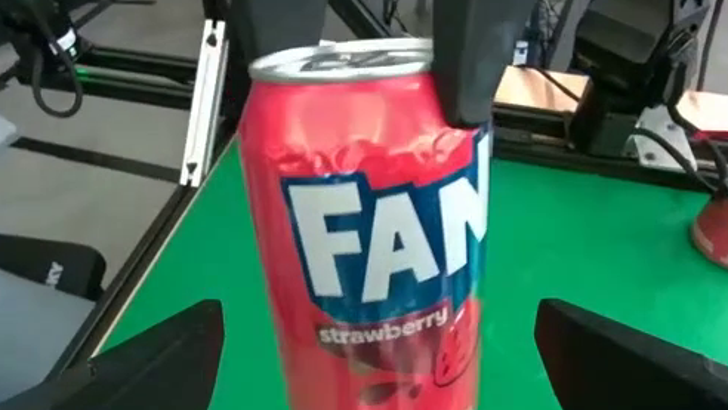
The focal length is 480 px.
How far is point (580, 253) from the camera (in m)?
0.40
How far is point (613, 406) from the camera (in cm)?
8.2
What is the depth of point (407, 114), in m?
0.10
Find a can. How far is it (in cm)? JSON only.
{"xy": [366, 173], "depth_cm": 9.8}
